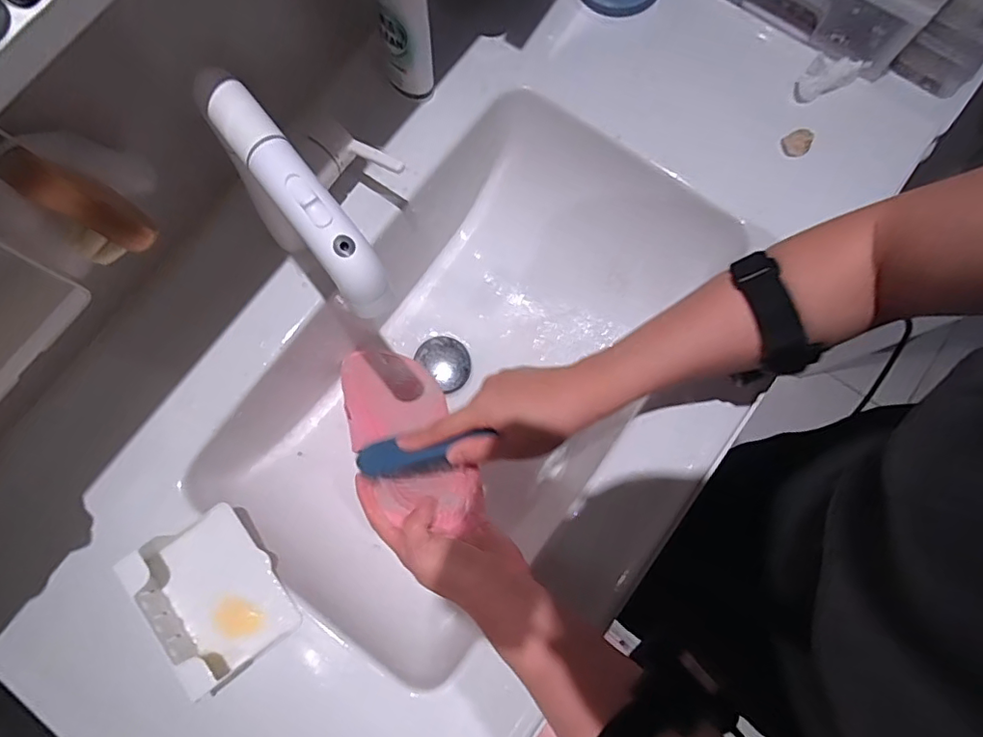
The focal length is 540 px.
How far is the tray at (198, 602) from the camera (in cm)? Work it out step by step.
Opposite edges: (153, 539), (236, 676)
Real span ≈ 12.7 cm
Span in pixels = sqrt((236 - 153)^2 + (676 - 539)^2) = 160 px
Depth = focal length * real span / span in pixels = 540 * 12.7 / 160 = 42.9 cm
